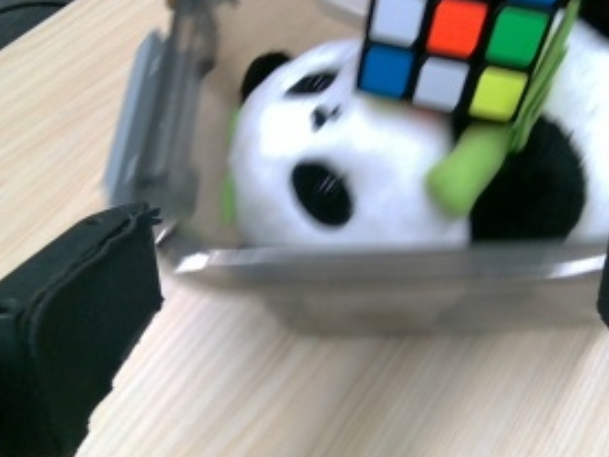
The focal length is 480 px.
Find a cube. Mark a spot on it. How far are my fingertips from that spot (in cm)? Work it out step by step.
Where the fingertips would meet: at (376, 230), depth ≈ 11.4 cm
Cube: at (468, 27), depth ≈ 14.9 cm
Forward = object depth - fingertip depth = 14.9 - 11.4 = 3.5 cm
Right of the fingertips ≈ 3.2 cm
Down from the fingertips ≈ -6.1 cm
Total distance = sqrt(forward^2 + right^2 + down^2) = sqrt(3.5^2 + 3.2^2 + (-6.1)^2) = 7.7 cm
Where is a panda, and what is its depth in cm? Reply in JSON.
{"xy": [354, 179], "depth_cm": 17.3}
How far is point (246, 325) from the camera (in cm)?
25.5
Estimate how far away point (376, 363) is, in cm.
24.1
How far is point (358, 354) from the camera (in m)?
0.244
